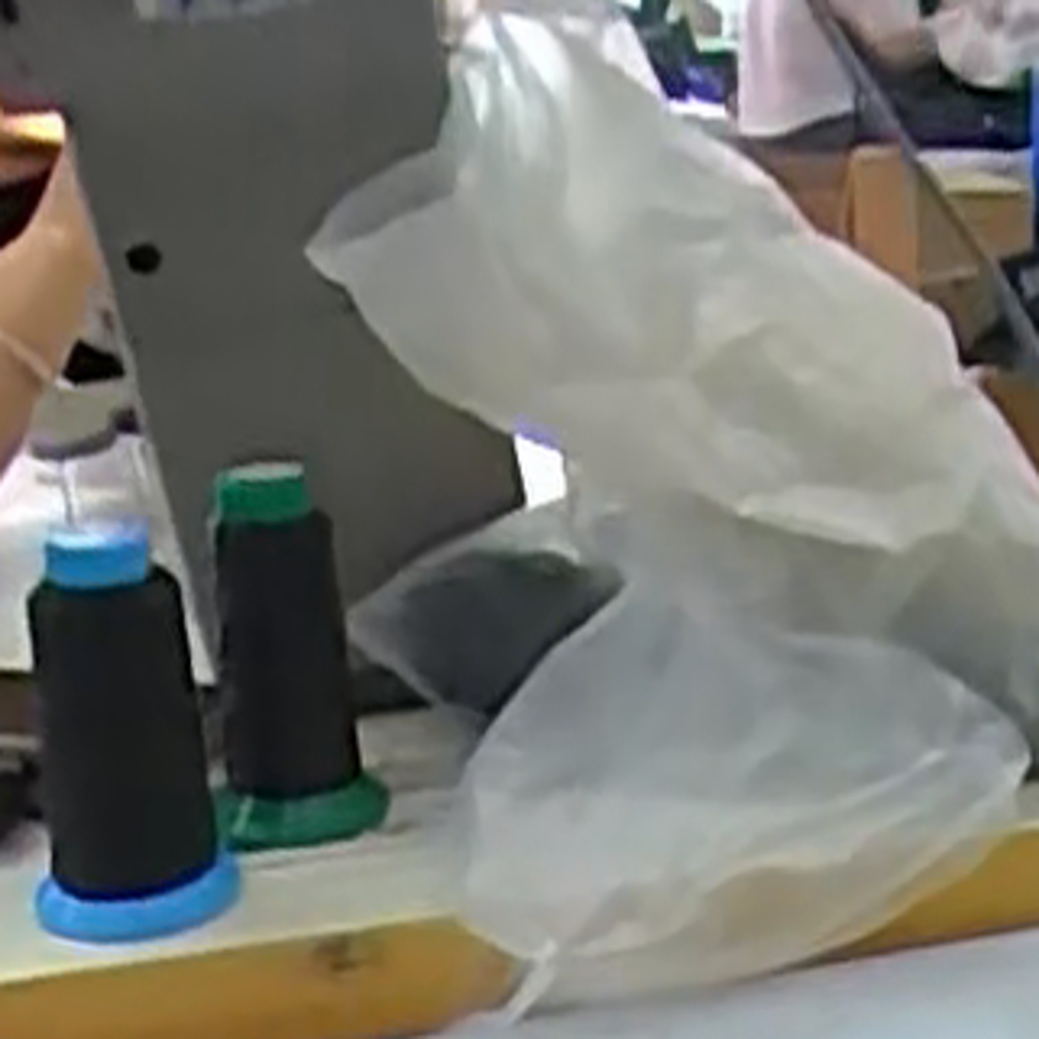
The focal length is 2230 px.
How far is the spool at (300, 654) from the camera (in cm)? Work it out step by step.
Edges: (297, 462), (304, 846)
Physical size ≈ 12.8 cm
Size in pixels = √((304 − 297)² + (846 − 462)²) = 384 px
Depth = focal length × physical size ÷ size in pixels = 2230 × 12.8 ÷ 384 = 74.3 cm
